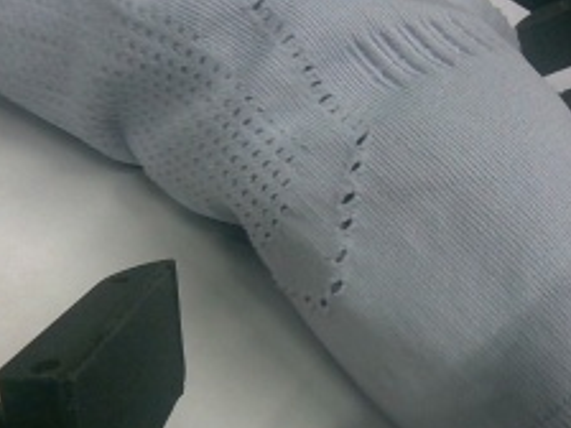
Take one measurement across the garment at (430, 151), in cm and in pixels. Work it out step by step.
True span ≈ 9.1 cm
Opposite edges: (301, 312), (514, 49)
Span in pixels = √((514 − 301)² + (312 − 49)²) = 338 px
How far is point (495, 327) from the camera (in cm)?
13.1
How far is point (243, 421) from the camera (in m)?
0.141
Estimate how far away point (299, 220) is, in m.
0.140
